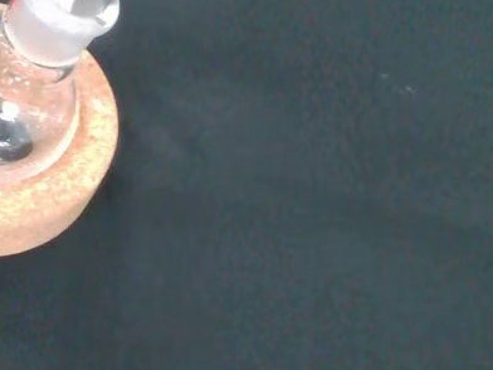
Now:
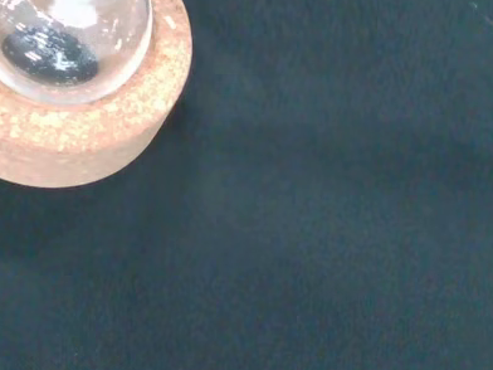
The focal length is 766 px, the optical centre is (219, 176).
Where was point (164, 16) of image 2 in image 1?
[92, 100]
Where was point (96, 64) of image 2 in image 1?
[29, 145]
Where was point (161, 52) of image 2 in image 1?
[89, 133]
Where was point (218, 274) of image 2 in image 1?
[144, 333]
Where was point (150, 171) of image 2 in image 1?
[82, 238]
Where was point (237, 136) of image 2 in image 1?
[163, 203]
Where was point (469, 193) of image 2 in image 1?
[378, 249]
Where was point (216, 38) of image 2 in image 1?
[146, 111]
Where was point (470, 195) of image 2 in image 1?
[379, 251]
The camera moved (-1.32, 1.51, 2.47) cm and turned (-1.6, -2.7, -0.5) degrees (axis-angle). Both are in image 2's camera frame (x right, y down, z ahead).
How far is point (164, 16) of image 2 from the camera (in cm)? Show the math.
In image 1: (92, 100)
Lens distortion: small
Without the rotation = (92, 100) rotated by (1.6, 2.7, 0.5) degrees = (129, 78)
Parallax in y = 78 − 16 = 62 px
Pixels from centre = 78 − 176 = -98 px
Depth = (focal length × move down − pixels from centre × move ahead) / parallax = (766 × 1.51 − (-98) × 2.47) / 62 = (1156.66 − (-242.06)) / 62 = 1398.72 / 62 = 22.6 cm
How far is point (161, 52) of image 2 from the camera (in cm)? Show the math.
In image 1: (89, 133)
Lens distortion: small
Without the rotation = (89, 133) rotated by (1.6, 2.7, 0.5) degrees = (126, 111)
Parallax in y = 111 − 52 = 59 px
Pixels from centre = 111 − 176 = -65 px
Depth = (focal length × move down − pixels from centre × move ahead) / parallax = (766 × 1.51 − (-65) × 2.47) / 59 = (1156.66 − (-160.55)) / 59 = 1317.21 / 59 = 22.3 cm
